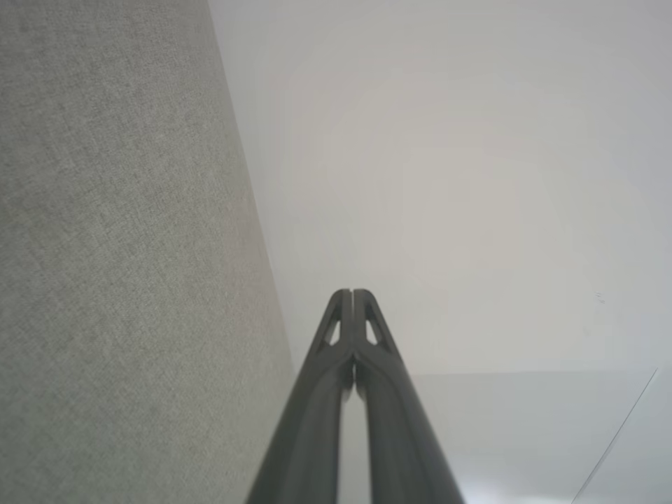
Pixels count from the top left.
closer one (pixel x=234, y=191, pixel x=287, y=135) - Pixel x=234, y=191.
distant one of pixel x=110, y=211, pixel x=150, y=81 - Pixel x=150, y=81.
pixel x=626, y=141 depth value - 17 inches.
